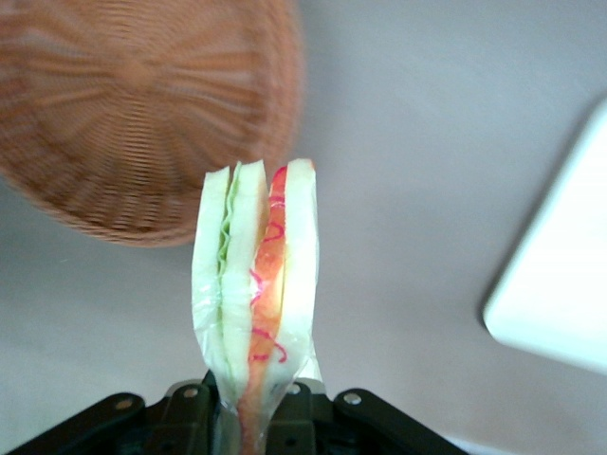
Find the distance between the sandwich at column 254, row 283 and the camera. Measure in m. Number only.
0.116
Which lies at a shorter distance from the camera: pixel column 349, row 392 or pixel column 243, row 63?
pixel column 349, row 392
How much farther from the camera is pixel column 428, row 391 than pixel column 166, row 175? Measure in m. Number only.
0.096
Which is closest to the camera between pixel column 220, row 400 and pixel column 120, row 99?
pixel column 220, row 400
